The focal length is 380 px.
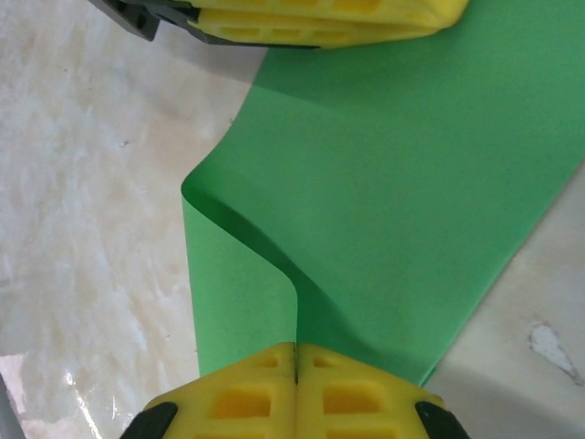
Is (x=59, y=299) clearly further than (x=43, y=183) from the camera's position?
No

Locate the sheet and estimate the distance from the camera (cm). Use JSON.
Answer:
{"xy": [415, 180], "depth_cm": 9.5}

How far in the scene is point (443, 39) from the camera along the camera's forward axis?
0.094m

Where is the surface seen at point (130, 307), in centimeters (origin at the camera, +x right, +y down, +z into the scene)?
(-7.0, 3.8, 16.1)

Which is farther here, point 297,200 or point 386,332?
point 297,200

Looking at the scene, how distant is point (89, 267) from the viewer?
0.185m

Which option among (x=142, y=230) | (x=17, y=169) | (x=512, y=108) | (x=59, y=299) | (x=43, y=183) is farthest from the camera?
(x=17, y=169)

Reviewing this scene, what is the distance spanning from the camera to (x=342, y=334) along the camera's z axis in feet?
0.336

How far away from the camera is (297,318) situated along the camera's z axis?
11.1 cm

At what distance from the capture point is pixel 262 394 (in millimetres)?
71

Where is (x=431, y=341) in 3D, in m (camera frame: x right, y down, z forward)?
(0.033, 0.029, 0.088)

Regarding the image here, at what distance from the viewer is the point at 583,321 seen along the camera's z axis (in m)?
0.073

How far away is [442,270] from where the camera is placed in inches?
3.50

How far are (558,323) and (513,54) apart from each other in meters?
0.059

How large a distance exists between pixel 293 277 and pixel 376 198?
3.5 cm

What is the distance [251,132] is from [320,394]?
89 millimetres

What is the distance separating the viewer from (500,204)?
83 millimetres

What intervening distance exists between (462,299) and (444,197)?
0.024m
